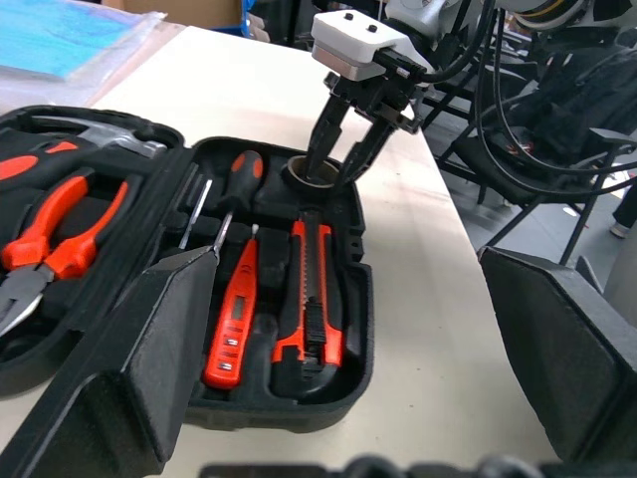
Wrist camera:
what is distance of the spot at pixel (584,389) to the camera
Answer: About 65 millimetres.
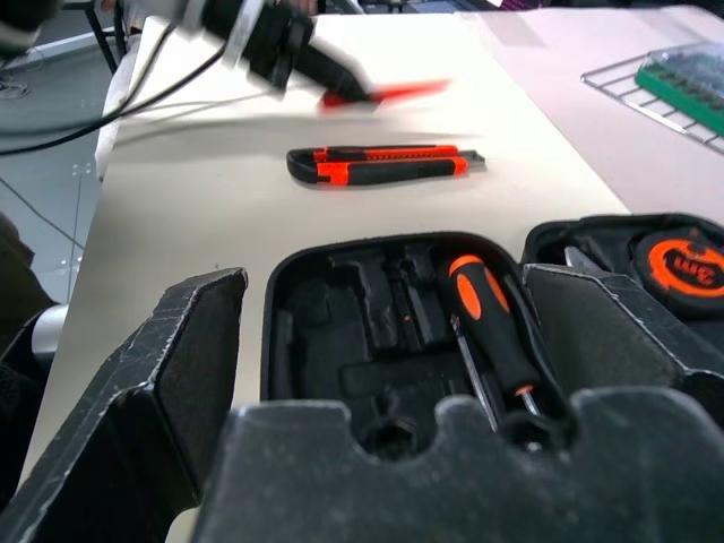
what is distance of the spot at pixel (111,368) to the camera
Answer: About 61 millimetres.
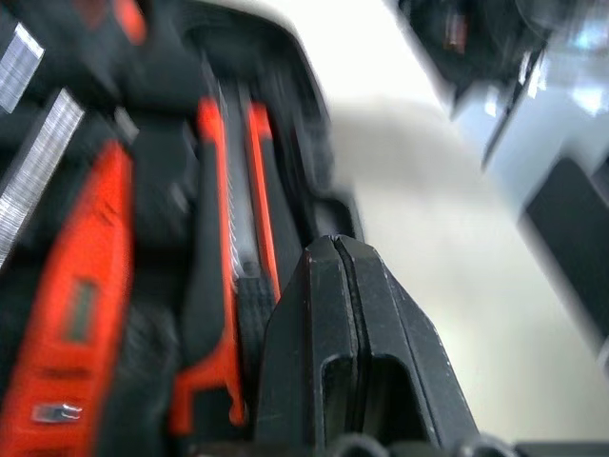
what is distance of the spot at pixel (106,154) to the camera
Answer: About 119 millimetres.
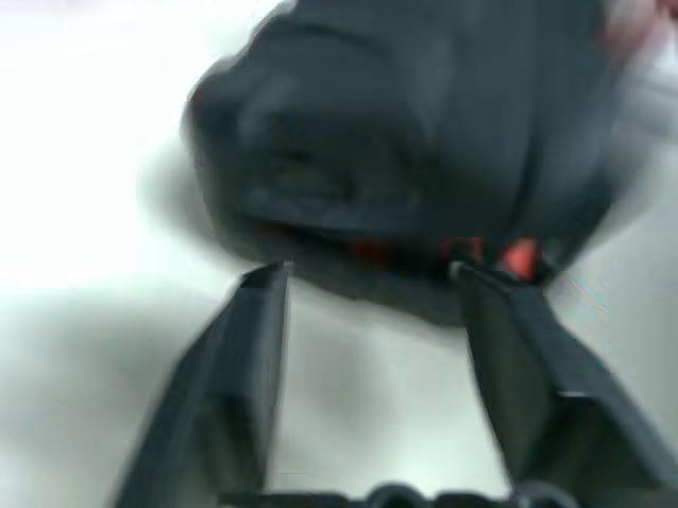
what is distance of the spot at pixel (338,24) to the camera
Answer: About 140 millimetres.
